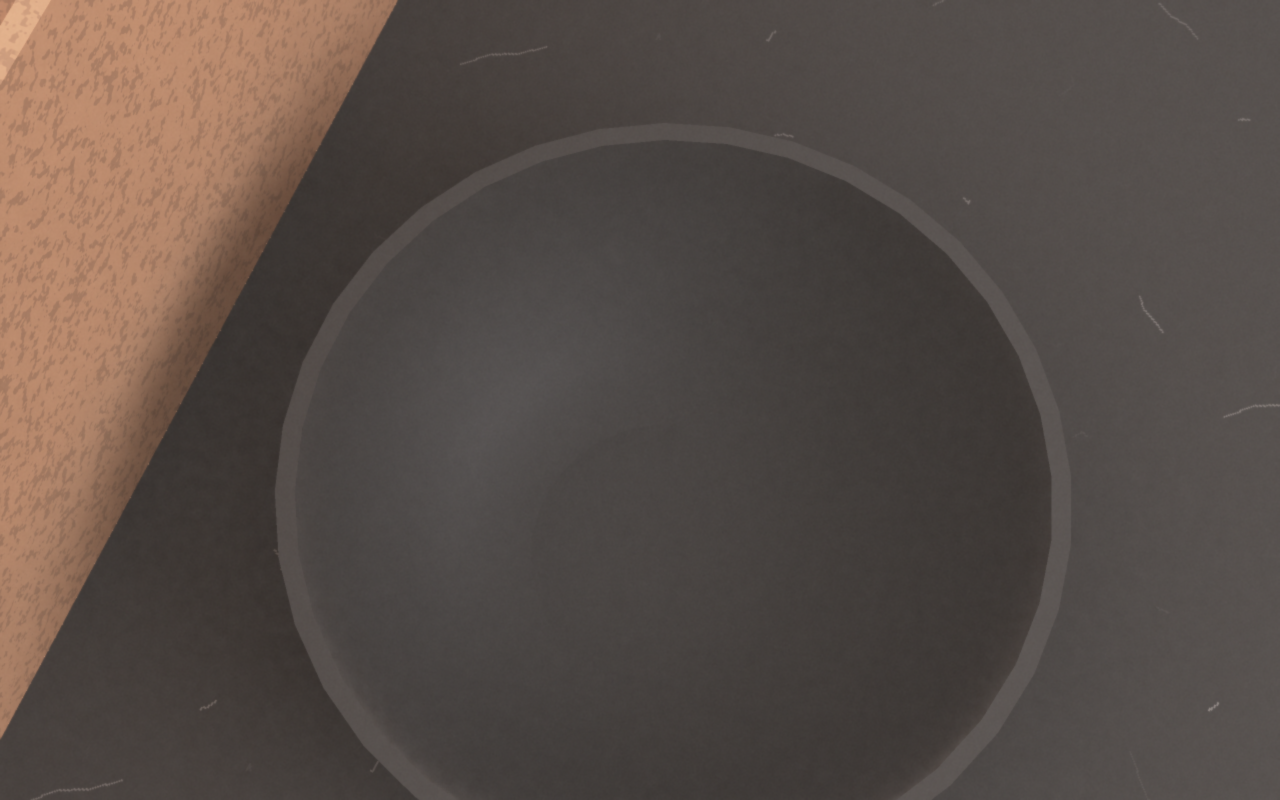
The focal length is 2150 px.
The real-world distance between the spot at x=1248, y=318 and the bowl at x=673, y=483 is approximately 109 mm.
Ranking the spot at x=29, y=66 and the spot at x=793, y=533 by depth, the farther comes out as the spot at x=793, y=533.
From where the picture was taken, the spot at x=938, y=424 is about 358 mm away.
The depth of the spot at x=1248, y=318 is 386 mm.
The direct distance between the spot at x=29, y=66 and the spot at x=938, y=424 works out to 161 mm.
